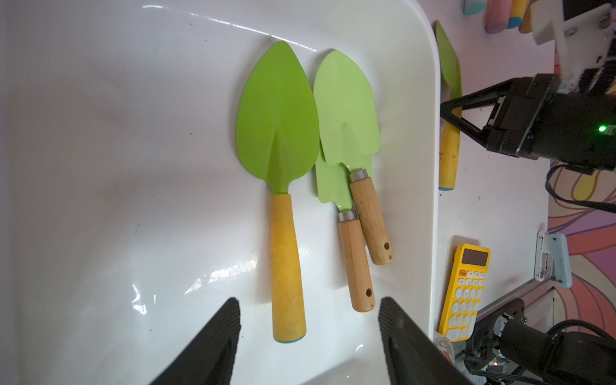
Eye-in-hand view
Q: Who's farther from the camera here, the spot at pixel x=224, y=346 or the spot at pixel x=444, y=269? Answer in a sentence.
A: Out of the spot at pixel x=224, y=346 and the spot at pixel x=444, y=269, the one further from the camera is the spot at pixel x=444, y=269.
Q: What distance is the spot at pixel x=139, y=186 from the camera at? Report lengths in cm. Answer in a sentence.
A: The distance between the lens and the spot at pixel x=139, y=186 is 14.1cm.
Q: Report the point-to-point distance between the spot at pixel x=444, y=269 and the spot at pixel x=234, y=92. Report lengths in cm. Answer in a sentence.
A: The Euclidean distance from the spot at pixel x=444, y=269 to the spot at pixel x=234, y=92 measures 34.3cm.
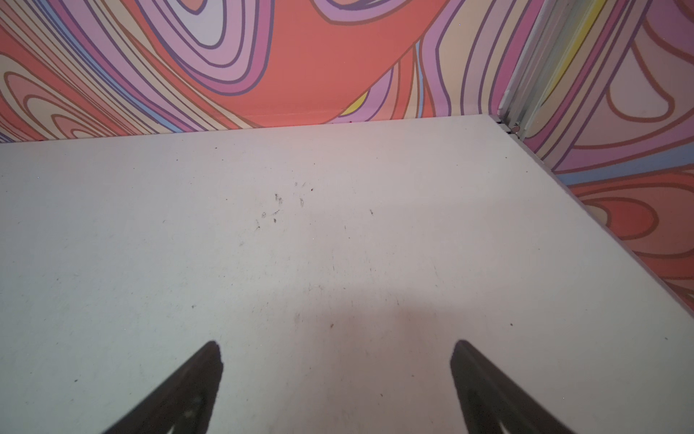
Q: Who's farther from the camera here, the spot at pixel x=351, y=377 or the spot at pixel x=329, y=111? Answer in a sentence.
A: Out of the spot at pixel x=351, y=377 and the spot at pixel x=329, y=111, the one further from the camera is the spot at pixel x=329, y=111.
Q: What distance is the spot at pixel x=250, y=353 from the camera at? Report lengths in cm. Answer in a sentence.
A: The distance between the lens and the spot at pixel x=250, y=353 is 16.1cm.
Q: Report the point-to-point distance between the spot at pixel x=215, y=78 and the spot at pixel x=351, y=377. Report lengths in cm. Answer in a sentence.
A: The Euclidean distance from the spot at pixel x=215, y=78 to the spot at pixel x=351, y=377 measures 40.0cm.
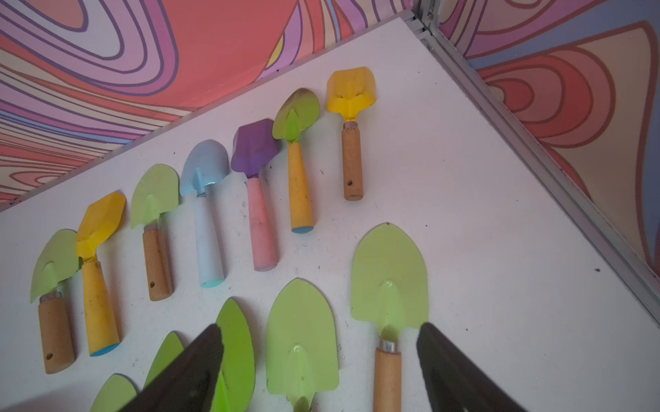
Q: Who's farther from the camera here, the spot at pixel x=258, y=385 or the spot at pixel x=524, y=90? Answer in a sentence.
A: Out of the spot at pixel x=258, y=385 and the spot at pixel x=524, y=90, the one further from the camera is the spot at pixel x=524, y=90.
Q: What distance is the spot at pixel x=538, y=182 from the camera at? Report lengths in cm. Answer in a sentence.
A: The distance between the lens and the spot at pixel x=538, y=182 is 24.7cm.
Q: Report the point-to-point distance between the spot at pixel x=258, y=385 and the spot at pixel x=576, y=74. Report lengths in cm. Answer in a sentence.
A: The Euclidean distance from the spot at pixel x=258, y=385 to the spot at pixel x=576, y=74 measures 43.4cm.
